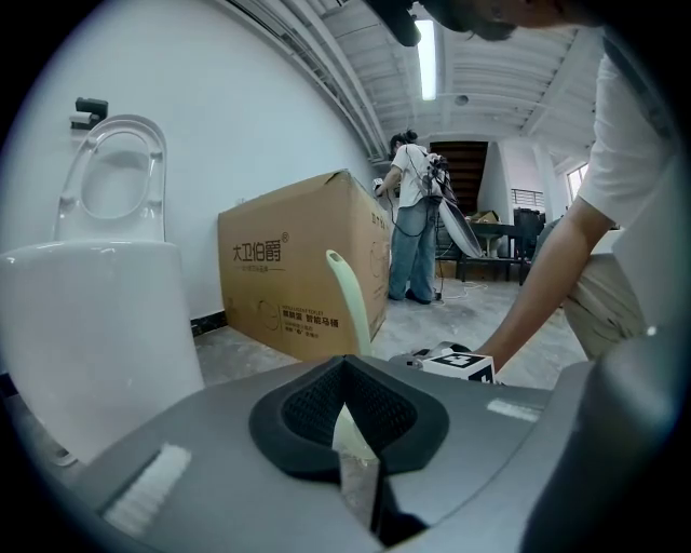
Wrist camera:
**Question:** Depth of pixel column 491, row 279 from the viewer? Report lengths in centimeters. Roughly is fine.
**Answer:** 212cm

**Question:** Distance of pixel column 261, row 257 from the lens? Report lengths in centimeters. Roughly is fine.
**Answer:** 59cm

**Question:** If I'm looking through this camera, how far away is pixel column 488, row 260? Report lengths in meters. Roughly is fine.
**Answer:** 2.02m

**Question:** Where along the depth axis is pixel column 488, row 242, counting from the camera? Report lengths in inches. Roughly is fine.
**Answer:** 81in

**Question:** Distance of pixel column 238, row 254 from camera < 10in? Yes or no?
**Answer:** no

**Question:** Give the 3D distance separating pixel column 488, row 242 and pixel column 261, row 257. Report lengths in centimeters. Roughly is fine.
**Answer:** 300cm

